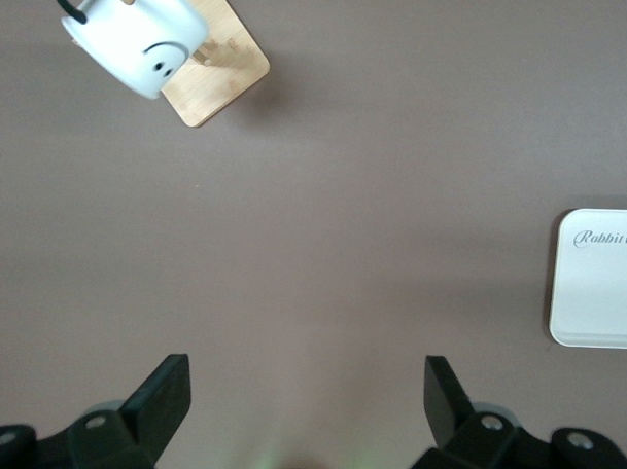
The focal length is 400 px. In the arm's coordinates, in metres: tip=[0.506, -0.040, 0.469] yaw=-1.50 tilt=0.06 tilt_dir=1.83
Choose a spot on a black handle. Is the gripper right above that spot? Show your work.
Black handle: pixel (74, 10)
Going straight down, the gripper lands at: (342, 236)
Offset right in the image: about -0.194 m
Offset up in the image: about 0.218 m
Image right, in the arm's axes = (cos(yaw), sin(yaw)) = (cos(-1.50), sin(-1.50)) = (0.071, -0.997)
Image up, in the arm's axes = (-sin(yaw), cos(yaw)) = (0.997, 0.071)
Move = offset right * image right + offset up * image up = -0.194 * (0.071, -0.997) + 0.218 * (0.997, 0.071) = (0.204, 0.209) m
New position = tip + move = (0.506, -0.040) + (0.204, 0.209) = (0.710, 0.169) m
Distance to move = sqrt(0.204^2 + 0.209^2) = 0.292 m
Lined up (within 0.02 m)? 0.292 >= 0.02, so no
